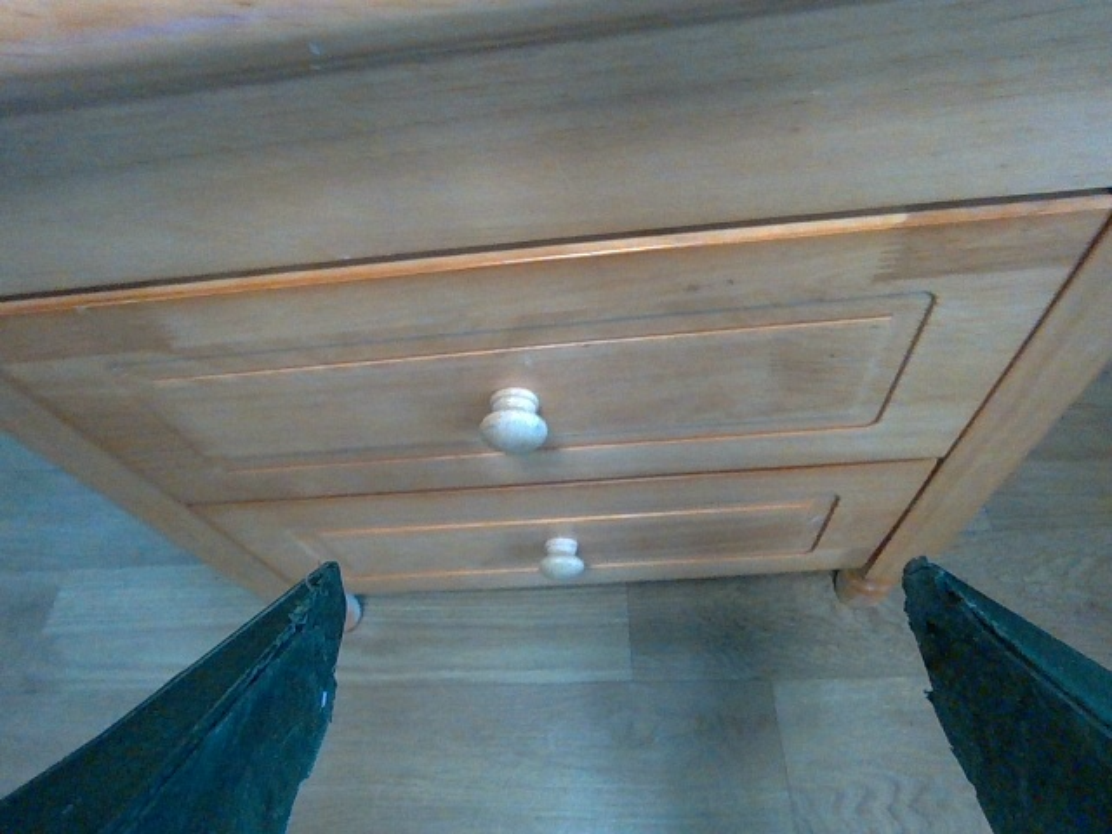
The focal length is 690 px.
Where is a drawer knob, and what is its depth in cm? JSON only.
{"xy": [515, 430], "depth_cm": 25.5}
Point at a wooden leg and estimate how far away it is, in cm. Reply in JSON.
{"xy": [859, 591], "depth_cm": 49.8}
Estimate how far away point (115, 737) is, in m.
0.07
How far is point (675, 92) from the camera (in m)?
0.16
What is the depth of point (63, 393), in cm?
26.4
